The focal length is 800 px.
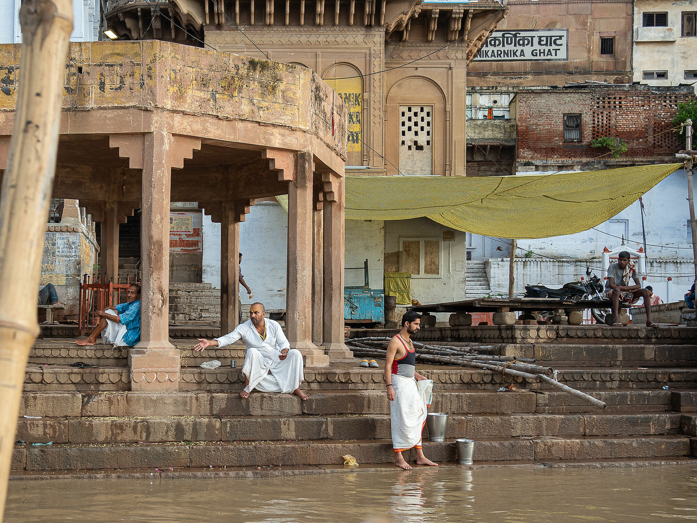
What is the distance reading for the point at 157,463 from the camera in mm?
7333

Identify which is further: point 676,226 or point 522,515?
point 676,226

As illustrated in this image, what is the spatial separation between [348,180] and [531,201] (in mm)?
3718

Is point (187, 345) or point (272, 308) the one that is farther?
point (272, 308)

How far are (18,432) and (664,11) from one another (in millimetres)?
32987

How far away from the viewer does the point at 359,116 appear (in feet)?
65.0

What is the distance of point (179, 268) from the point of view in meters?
21.1

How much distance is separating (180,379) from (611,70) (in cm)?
2864

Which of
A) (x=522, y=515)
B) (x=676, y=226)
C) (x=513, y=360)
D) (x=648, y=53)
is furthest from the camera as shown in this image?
(x=648, y=53)

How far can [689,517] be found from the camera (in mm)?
5846

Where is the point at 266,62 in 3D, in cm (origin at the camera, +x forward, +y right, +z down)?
(939, -96, -235)

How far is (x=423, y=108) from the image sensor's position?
809 inches

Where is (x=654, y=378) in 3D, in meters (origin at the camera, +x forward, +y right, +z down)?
(10.33, 3.94, 1.50)

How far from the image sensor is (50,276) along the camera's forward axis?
19.5m

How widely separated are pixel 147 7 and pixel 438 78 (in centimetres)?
786

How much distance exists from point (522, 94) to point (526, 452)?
22.8 metres

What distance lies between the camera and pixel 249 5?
19288 millimetres

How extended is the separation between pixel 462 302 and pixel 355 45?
28.8 ft

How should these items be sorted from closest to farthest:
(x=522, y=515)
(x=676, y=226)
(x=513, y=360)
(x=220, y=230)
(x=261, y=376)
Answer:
(x=522, y=515)
(x=261, y=376)
(x=513, y=360)
(x=220, y=230)
(x=676, y=226)

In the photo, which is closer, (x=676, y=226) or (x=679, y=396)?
(x=679, y=396)

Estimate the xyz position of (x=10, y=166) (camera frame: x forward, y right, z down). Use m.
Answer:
(2.24, -0.96, -0.27)

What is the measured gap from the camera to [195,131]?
8.99 metres

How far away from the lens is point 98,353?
359 inches
